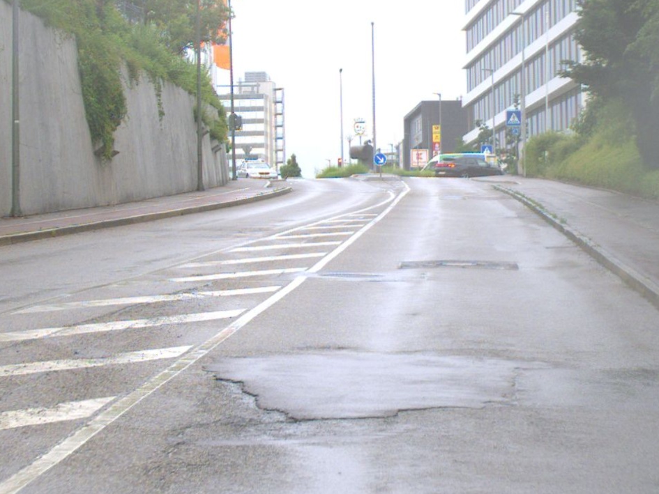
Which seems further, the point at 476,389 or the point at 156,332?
the point at 156,332

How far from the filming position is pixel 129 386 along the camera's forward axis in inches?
590

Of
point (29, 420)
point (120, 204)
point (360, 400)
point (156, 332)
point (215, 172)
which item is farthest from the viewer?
point (215, 172)

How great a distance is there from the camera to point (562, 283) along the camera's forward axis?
2611cm

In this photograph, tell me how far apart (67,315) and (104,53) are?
118 feet

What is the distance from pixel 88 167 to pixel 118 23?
5977 millimetres

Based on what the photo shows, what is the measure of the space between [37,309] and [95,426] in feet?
30.9

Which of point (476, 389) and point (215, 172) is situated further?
point (215, 172)

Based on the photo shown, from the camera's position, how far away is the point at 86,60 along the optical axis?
181 ft

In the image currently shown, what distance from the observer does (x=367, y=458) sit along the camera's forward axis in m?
11.7

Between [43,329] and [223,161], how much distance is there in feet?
189

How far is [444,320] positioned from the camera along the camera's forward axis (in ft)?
67.5

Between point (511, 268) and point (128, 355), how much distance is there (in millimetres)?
12528

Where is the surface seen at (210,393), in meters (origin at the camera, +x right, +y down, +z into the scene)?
(-0.73, 0.89, 14.65)

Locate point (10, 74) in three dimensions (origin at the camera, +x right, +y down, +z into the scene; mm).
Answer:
(-6365, -3434, 47749)

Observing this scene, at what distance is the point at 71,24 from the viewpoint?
54.0 m

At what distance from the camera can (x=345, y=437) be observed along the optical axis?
41.4ft

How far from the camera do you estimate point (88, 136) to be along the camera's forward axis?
54490 millimetres

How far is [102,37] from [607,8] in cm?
1590

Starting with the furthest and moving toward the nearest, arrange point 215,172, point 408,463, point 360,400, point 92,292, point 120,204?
1. point 215,172
2. point 120,204
3. point 92,292
4. point 360,400
5. point 408,463

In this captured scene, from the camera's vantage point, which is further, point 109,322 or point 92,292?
point 92,292

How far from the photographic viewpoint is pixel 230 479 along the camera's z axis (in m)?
11.0

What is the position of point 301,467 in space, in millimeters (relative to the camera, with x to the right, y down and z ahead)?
(-132, 1048, 11461)
